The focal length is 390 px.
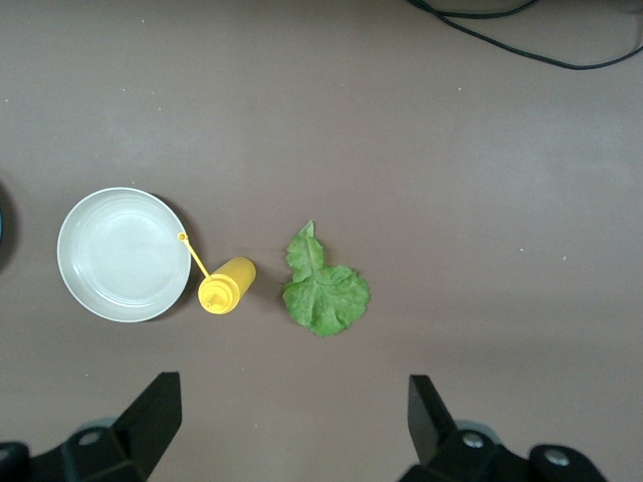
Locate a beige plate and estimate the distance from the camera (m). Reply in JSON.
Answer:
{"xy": [123, 255], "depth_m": 0.573}

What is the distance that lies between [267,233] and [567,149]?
44.3cm

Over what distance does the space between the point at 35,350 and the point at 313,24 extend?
0.644 metres

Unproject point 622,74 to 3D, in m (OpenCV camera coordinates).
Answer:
(0.413, -0.233, 0.534)

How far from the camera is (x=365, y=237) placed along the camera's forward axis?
22.26 inches

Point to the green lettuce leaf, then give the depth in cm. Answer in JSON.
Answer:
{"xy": [324, 291], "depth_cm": 56.4}

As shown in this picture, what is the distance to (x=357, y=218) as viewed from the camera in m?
0.563

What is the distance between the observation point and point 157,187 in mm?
567

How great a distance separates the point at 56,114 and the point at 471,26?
0.606 metres

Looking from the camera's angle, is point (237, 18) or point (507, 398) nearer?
point (237, 18)

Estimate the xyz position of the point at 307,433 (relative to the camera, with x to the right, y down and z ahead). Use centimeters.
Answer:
(-2.5, 29.4, 59.7)

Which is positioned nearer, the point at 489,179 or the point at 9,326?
the point at 489,179

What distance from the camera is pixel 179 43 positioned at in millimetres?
546

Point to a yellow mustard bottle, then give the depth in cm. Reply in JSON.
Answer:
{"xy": [226, 286], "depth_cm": 43.1}

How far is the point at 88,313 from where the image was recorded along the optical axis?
0.589 metres

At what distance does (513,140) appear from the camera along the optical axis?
0.546 m

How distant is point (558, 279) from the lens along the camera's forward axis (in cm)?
56.3

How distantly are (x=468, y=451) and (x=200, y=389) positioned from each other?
572 millimetres

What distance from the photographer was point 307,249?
55.7 centimetres
